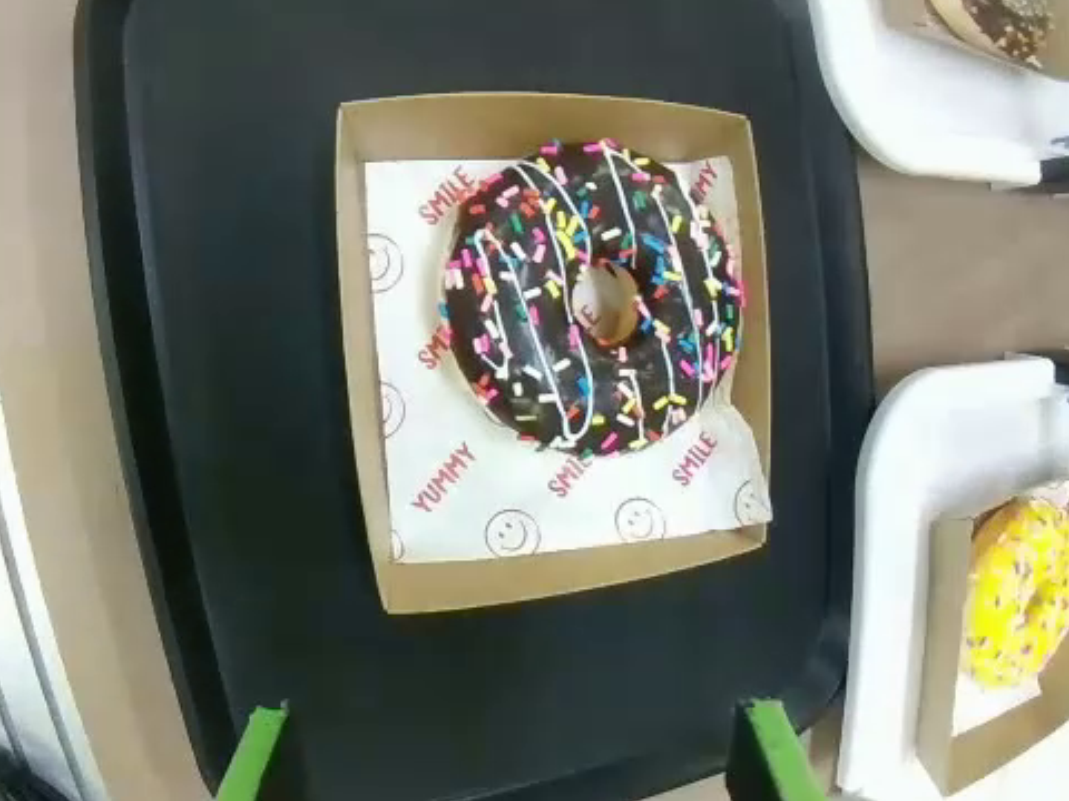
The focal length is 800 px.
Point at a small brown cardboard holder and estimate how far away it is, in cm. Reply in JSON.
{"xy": [424, 125], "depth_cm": 22.1}
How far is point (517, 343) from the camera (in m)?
0.218
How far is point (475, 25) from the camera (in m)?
0.238
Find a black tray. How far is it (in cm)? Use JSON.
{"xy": [468, 726], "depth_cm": 28.2}
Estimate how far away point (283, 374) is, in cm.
24.4
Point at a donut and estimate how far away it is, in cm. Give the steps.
Pixel: (577, 208)
Opposite edges: (512, 163), (667, 434)
Size in the image = sqrt((667 - 512)^2 + (434 - 163)^2) = 312 px
Physical size ≈ 9.1 cm
Distance = focal length * physical size / size in the image = 800 * 9.1 / 312 = 23.3 cm
